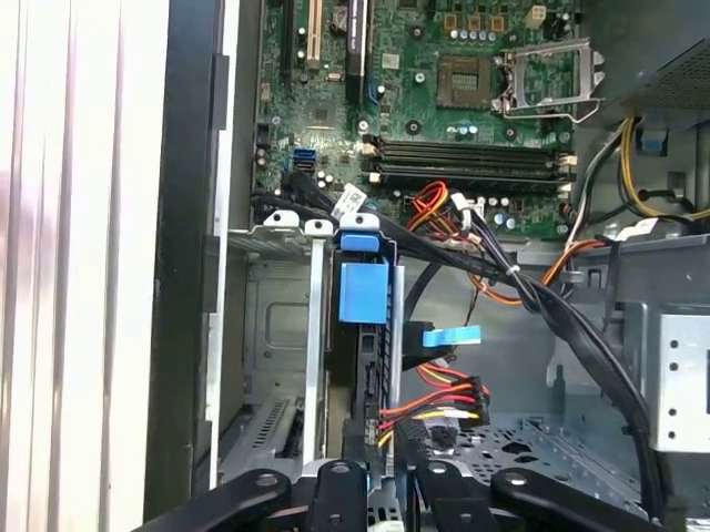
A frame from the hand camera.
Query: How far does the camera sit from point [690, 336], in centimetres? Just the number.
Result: 19.3
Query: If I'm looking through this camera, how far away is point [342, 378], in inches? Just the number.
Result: 7.8
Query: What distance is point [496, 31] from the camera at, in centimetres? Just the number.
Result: 33.6
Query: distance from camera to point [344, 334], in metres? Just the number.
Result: 0.198
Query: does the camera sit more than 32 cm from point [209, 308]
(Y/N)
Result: N
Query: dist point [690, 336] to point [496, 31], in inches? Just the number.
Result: 10.3
